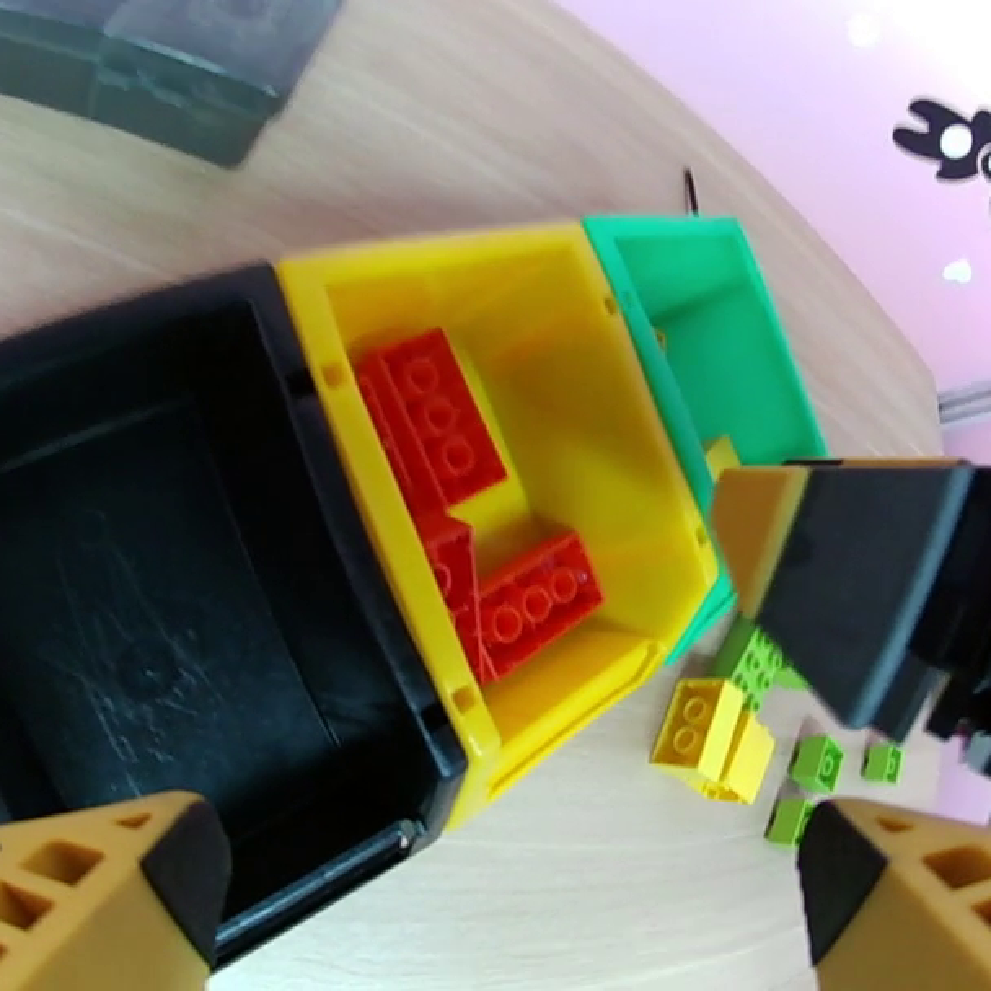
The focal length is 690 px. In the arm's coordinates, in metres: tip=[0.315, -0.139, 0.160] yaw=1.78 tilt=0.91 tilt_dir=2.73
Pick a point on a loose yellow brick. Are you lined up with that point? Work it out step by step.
Loose yellow brick: pixel (706, 735)
Going straight down, the gripper lands at: (242, 731)
Offset right in the picture ≈ 0.206 m
Offset up in the picture ≈ -0.011 m
Picture right, in the arm's axes = (cos(yaw), sin(yaw)) = (cos(1.78), sin(1.78)) = (-0.208, 0.978)
Picture up, in the arm's axes = (-sin(yaw), cos(yaw)) = (-0.978, -0.208)
Move = offset right · picture right + offset up · picture up = 0.206 · (-0.208, 0.978) + (-0.011) · (-0.978, -0.208) = (-0.032, 0.204) m
New position = tip + move = (0.315, -0.139) + (-0.032, 0.204) = (0.283, 0.065) m
Length of the move = √((-0.032)² + 0.204²) = 0.206 m
Lined up (within 0.02 m)? 0.206 ≥ 0.02, so no
